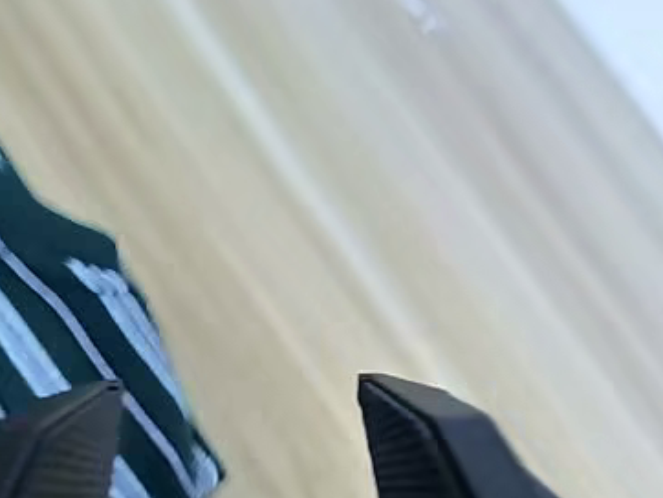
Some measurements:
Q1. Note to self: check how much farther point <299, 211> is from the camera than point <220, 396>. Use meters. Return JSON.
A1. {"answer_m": 0.065}

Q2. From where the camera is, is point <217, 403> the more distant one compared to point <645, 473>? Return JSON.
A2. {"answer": false}

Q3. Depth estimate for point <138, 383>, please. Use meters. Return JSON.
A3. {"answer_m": 0.175}

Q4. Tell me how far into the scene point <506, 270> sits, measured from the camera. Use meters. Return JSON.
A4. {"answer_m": 0.322}

